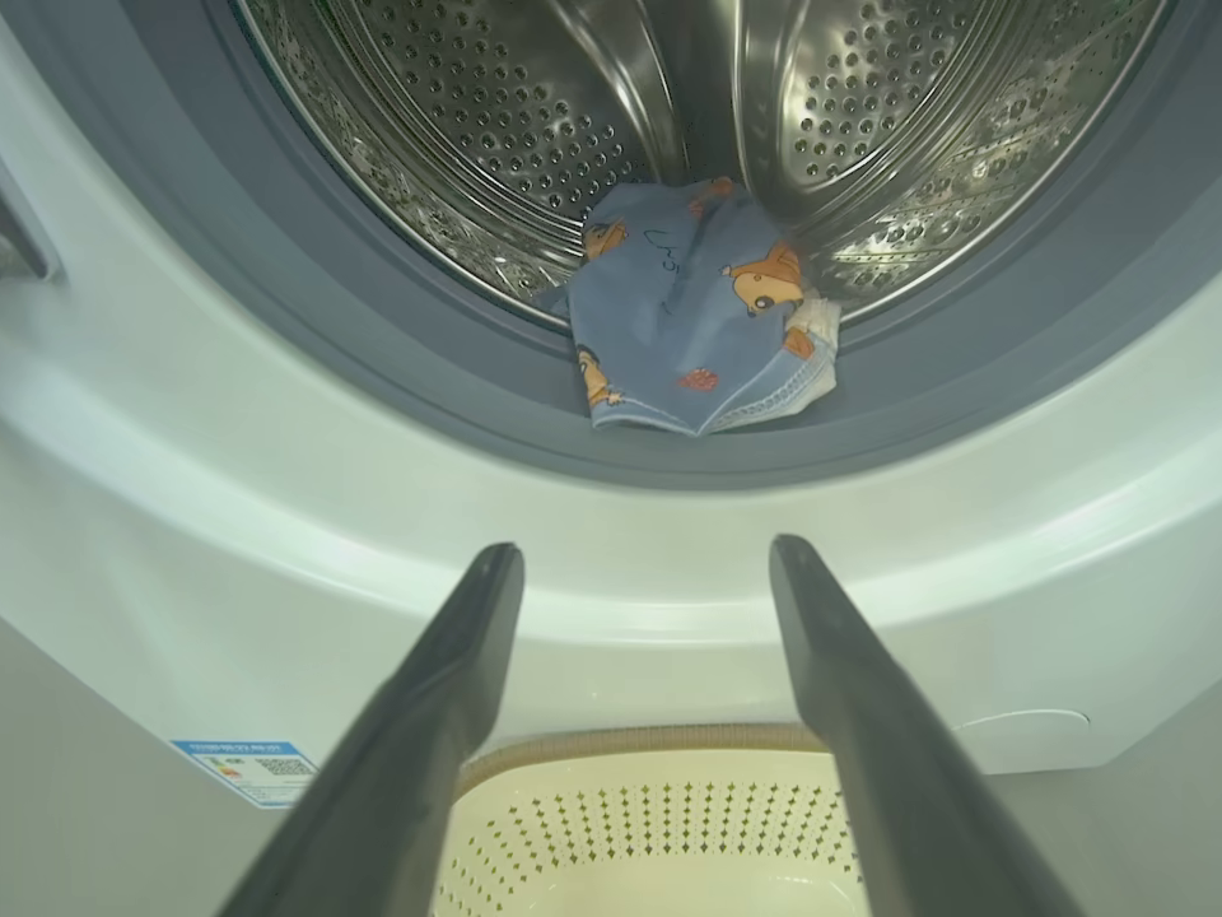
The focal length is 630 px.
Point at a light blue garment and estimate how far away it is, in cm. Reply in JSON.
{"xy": [731, 377], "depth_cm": 21.0}
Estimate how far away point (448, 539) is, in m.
0.226
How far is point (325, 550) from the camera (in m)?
0.216
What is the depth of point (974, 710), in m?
0.308
